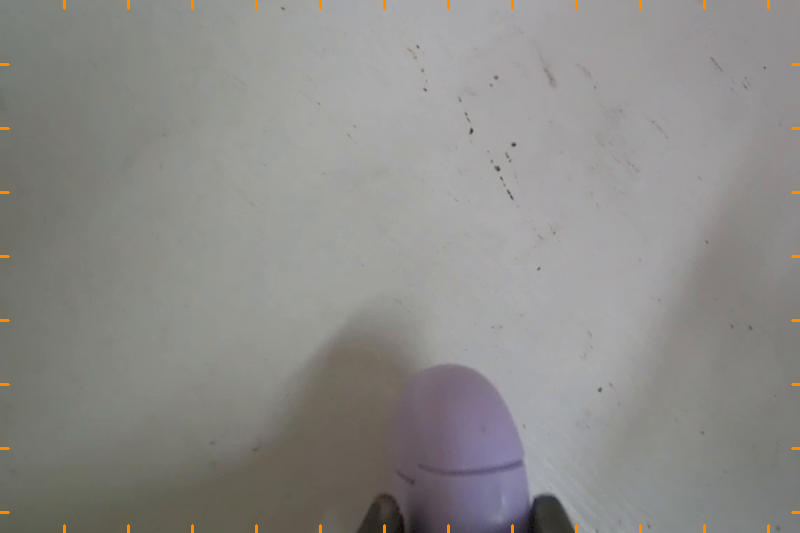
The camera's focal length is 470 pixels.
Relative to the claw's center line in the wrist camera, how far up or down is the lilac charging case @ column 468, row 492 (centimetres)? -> up 1.4 cm
